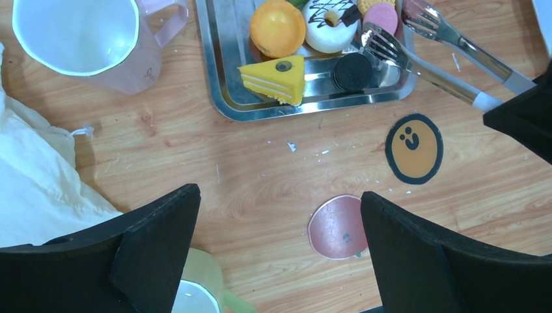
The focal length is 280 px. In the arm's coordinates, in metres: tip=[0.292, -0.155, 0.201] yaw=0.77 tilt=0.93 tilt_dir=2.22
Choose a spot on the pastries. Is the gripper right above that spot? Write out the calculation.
Pastries: at (276, 26)
Going straight down, the gripper lands at: (257, 181)
Error right in the image: about 0.016 m
Error up in the image: about 0.171 m
Image right, in the arm's axes = (cos(yaw), sin(yaw)) = (cos(0.77), sin(0.77)) = (0.718, 0.696)
Image up, in the arm's axes = (-sin(yaw), cos(yaw)) = (-0.696, 0.718)
Move = error right * image right + error up * image up = 0.016 * (0.718, 0.696) + 0.171 * (-0.696, 0.718) = (-0.108, 0.134) m
New position = tip + move = (0.292, -0.155) + (-0.108, 0.134) = (0.184, -0.021) m
Distance to move = sqrt((-0.108)^2 + 0.134^2) = 0.172 m
Lined up (within 0.02 m)? 0.172 >= 0.02, so no
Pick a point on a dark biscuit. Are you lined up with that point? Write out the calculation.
Dark biscuit: at (354, 70)
Going straight down, the gripper lands at: (257, 181)
Error right in the image: about 0.113 m
Error up in the image: about 0.135 m
Image right, in the arm's axes = (cos(yaw), sin(yaw)) = (cos(0.77), sin(0.77)) = (0.718, 0.696)
Image up, in the arm's axes = (-sin(yaw), cos(yaw)) = (-0.696, 0.718)
Move = error right * image right + error up * image up = 0.113 * (0.718, 0.696) + 0.135 * (-0.696, 0.718) = (-0.013, 0.176) m
New position = tip + move = (0.292, -0.155) + (-0.013, 0.176) = (0.279, 0.021) m
Distance to move = sqrt((-0.013)^2 + 0.176^2) = 0.176 m
Lined up (within 0.02 m)? 0.176 >= 0.02, so no
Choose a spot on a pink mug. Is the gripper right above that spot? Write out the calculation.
Pink mug: at (84, 40)
Going straight down, the gripper lands at: (257, 181)
Error right in the image: about -0.173 m
Error up in the image: about 0.137 m
Image right, in the arm's axes = (cos(yaw), sin(yaw)) = (cos(0.77), sin(0.77)) = (0.718, 0.696)
Image up, in the arm's axes = (-sin(yaw), cos(yaw)) = (-0.696, 0.718)
Move = error right * image right + error up * image up = -0.173 * (0.718, 0.696) + 0.137 * (-0.696, 0.718) = (-0.220, -0.022) m
New position = tip + move = (0.292, -0.155) + (-0.220, -0.022) = (0.072, -0.177) m
Distance to move = sqrt((-0.220)^2 + (-0.022)^2) = 0.221 m
Lined up (within 0.02 m)? 0.221 >= 0.02, so no
